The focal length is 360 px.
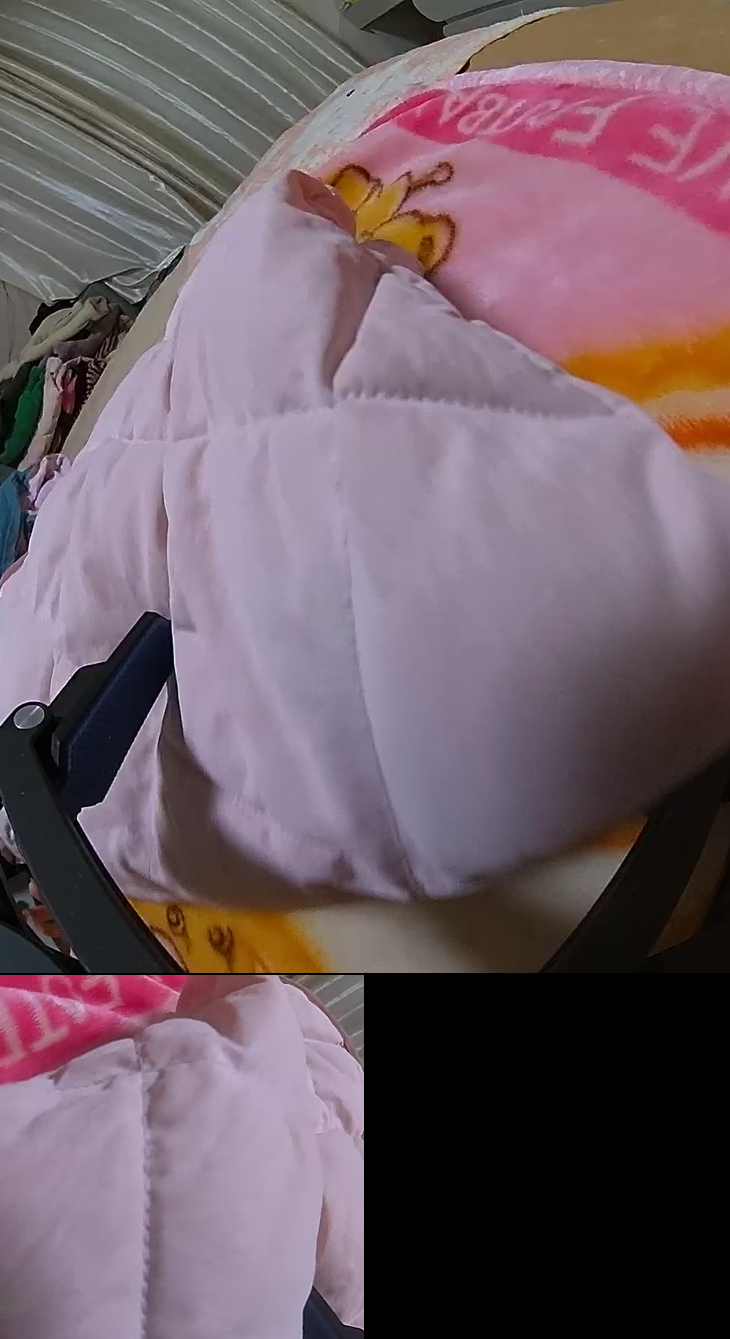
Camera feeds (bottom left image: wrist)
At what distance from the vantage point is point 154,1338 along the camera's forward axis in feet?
0.190

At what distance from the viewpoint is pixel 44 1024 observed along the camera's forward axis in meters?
0.170

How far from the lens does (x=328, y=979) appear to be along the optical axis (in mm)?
2082

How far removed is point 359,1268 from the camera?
122 millimetres

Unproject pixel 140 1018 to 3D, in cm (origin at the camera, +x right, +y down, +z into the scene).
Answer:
(-2.8, -10.1, 24.9)

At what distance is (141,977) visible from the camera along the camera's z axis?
0.886ft

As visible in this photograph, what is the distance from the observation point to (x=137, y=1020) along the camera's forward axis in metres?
0.243

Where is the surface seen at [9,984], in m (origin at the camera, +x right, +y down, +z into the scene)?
(-0.092, -0.099, 0.170)

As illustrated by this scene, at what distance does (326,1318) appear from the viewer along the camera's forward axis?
0.088 metres

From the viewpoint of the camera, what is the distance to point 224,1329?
63 millimetres

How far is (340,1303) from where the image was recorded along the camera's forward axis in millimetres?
117

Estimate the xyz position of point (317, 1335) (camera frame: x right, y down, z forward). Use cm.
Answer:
(3.9, 4.8, 8.7)

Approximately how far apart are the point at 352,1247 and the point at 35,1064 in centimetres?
16.2
